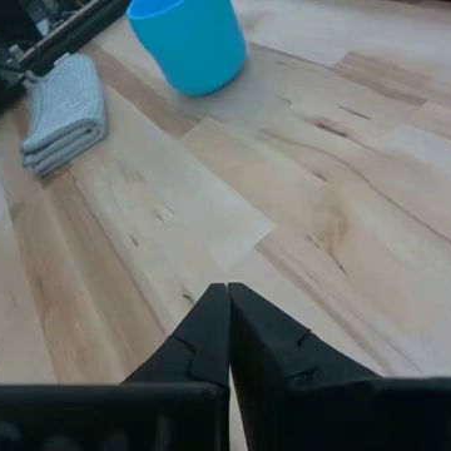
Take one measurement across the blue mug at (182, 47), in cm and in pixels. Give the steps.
True span ≈ 9.0 cm
Edges: (145, 47), (244, 47)
Span in pixels = 244 − 145 = 99 px
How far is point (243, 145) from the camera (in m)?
0.325
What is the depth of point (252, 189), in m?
0.293
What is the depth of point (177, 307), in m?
0.261
